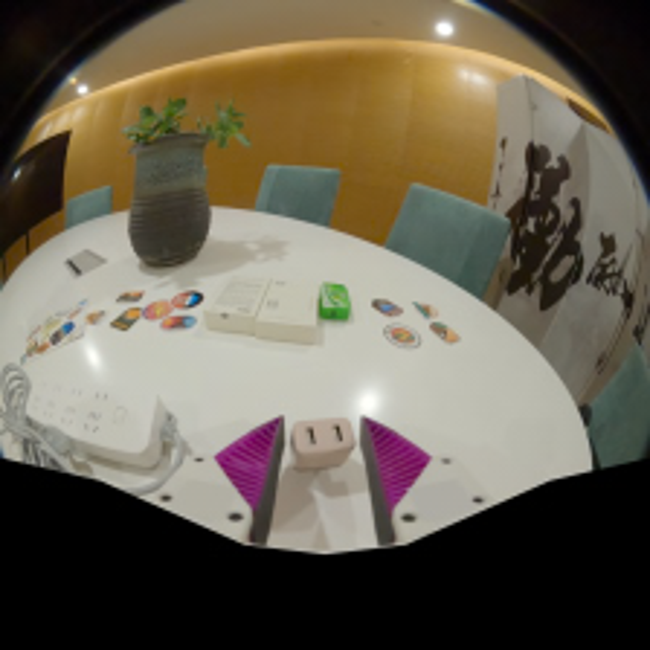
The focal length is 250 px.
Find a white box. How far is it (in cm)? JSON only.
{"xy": [288, 309], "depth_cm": 33.3}
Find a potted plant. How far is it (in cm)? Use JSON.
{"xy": [169, 207], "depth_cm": 37.6}
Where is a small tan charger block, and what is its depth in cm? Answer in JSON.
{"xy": [323, 436], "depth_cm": 15.2}
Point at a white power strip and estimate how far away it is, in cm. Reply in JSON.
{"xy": [126, 428], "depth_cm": 14.7}
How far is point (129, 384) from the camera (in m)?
0.21
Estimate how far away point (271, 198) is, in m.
1.29
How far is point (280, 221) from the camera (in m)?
0.84
